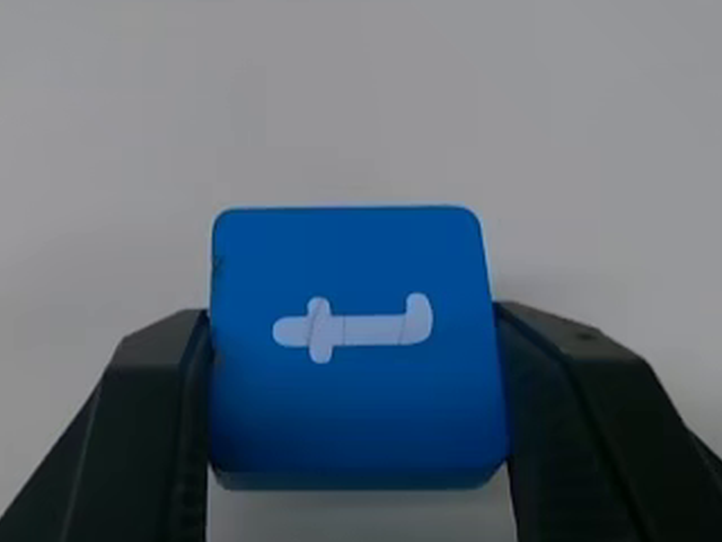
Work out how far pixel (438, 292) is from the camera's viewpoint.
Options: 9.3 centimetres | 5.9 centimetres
9.3 centimetres
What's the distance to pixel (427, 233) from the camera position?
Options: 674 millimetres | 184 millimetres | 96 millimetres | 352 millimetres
96 millimetres
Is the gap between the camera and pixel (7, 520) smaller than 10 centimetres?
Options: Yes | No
Yes
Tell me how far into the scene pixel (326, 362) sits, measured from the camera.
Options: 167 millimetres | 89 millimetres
89 millimetres
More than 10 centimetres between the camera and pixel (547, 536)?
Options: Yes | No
No
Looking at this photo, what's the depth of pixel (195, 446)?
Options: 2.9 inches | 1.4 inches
2.9 inches
